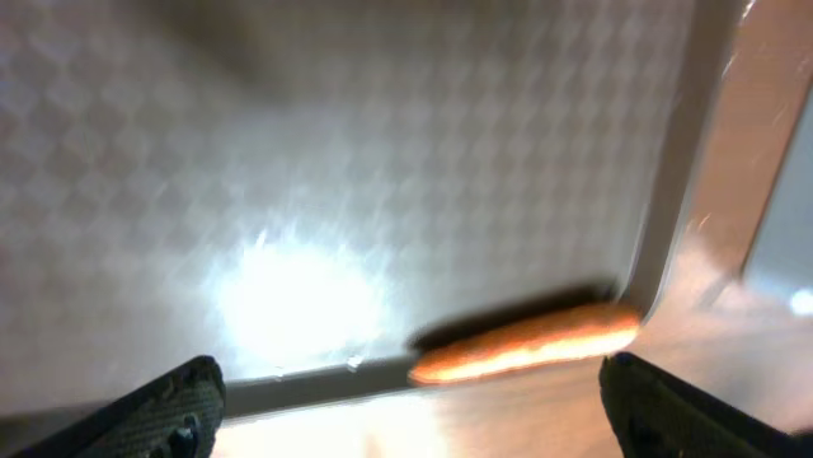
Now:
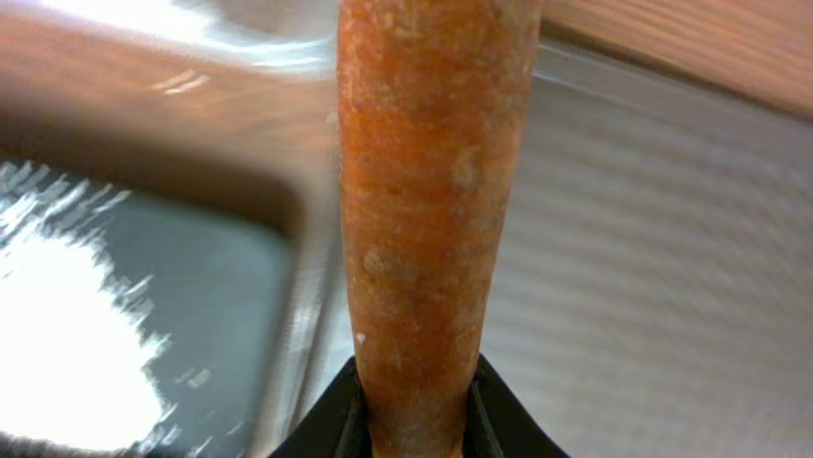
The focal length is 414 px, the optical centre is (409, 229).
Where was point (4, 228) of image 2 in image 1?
out of view
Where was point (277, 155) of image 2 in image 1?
out of view
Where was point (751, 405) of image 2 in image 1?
[489, 160]
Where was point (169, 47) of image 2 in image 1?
out of view
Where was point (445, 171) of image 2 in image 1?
moved
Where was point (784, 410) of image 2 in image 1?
[534, 154]
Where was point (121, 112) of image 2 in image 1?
out of view
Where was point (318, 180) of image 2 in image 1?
out of view
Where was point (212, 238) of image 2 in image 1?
out of view
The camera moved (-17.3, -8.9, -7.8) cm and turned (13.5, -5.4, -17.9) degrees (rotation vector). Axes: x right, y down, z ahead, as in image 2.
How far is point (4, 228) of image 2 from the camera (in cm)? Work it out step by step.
Same point in image 1: out of view, so can't triangulate
Estimated depth: about 22.3 cm
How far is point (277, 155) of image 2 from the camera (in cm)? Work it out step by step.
Same point in image 1: out of view, so can't triangulate
Estimated depth: about 22.8 cm
